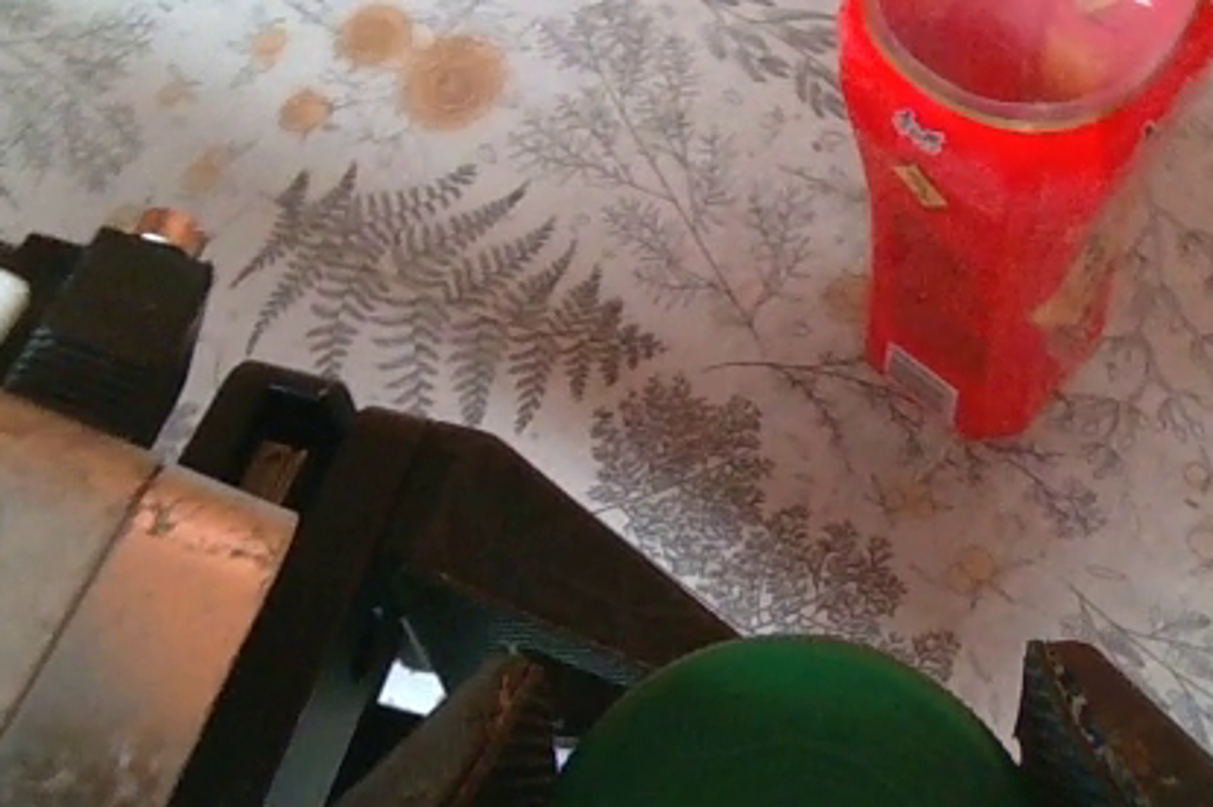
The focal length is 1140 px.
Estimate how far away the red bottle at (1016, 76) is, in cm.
20.0
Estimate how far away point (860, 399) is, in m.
0.355
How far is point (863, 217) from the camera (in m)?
0.379
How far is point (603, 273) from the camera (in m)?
0.383
